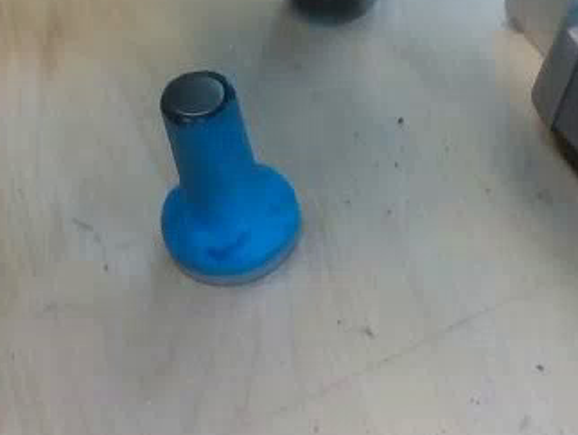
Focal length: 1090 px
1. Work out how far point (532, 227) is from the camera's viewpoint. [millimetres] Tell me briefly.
Looking through the camera, point (532, 227) is about 386 millimetres away.
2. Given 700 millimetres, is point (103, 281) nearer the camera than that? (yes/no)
yes
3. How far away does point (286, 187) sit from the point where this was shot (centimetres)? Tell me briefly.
The depth of point (286, 187) is 39.8 centimetres.
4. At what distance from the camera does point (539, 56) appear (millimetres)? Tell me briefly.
The camera is separated from point (539, 56) by 441 millimetres.
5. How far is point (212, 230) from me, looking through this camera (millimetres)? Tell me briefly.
Point (212, 230) sits 379 millimetres from the camera.
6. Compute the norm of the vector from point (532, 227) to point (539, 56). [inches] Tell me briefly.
The distance from point (532, 227) to point (539, 56) is 3.5 inches.
